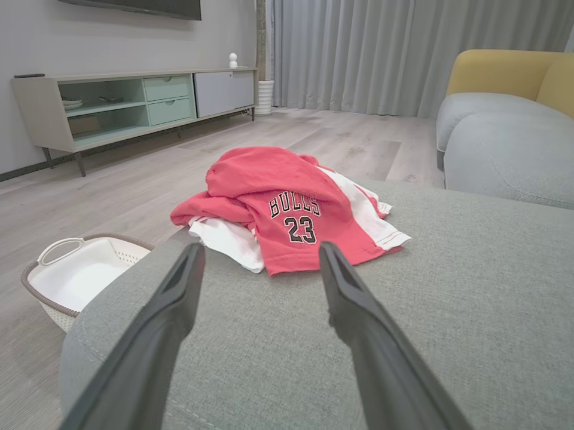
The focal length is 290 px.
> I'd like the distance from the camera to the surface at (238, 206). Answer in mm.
333 millimeters, roughly.
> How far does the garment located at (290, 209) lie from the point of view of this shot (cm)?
The depth is 31.8 centimeters.
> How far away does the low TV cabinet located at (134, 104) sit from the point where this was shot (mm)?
The low TV cabinet located at (134, 104) sits about 1762 millimeters away.
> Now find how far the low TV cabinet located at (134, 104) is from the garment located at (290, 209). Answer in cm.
Close to 186.5 centimeters.
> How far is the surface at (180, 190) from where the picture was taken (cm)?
Around 143.4 centimeters.
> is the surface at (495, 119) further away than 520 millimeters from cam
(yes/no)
yes
